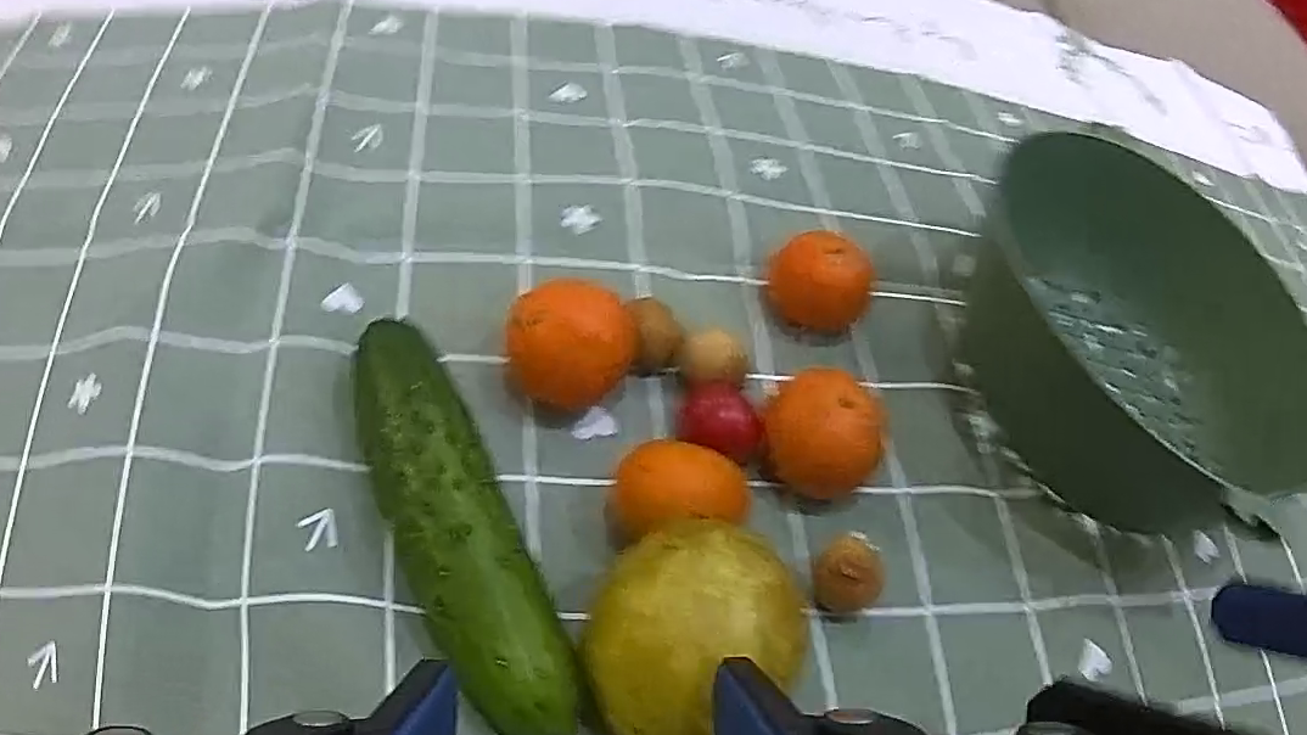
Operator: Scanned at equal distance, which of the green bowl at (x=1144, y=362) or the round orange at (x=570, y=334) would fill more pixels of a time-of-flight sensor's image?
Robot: The green bowl.
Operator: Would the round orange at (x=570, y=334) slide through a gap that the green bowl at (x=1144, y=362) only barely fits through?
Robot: Yes.
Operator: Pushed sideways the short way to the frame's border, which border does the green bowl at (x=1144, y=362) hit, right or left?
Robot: Right.
